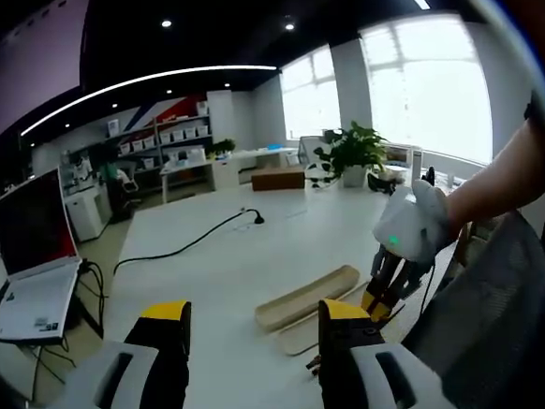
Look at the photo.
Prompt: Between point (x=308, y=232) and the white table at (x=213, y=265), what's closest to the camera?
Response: white table at (x=213, y=265)

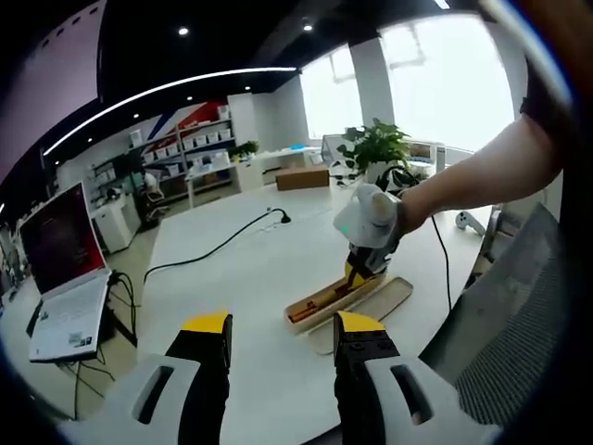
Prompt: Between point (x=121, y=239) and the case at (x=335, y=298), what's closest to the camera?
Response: case at (x=335, y=298)

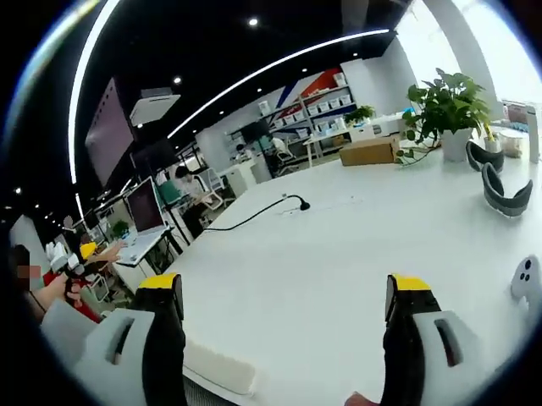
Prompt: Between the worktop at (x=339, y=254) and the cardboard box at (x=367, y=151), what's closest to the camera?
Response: worktop

